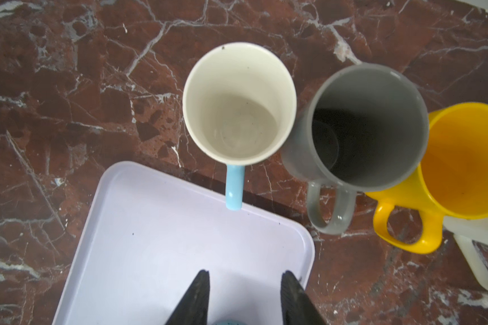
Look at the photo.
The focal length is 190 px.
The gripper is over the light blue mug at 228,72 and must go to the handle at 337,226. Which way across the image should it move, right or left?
right

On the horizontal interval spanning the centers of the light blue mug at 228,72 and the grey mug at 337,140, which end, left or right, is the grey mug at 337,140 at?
right

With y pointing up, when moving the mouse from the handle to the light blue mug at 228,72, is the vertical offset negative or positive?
positive

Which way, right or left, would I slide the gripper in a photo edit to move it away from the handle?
left

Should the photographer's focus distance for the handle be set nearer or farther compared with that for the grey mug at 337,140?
nearer

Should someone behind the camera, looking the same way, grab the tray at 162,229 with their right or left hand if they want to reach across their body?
right

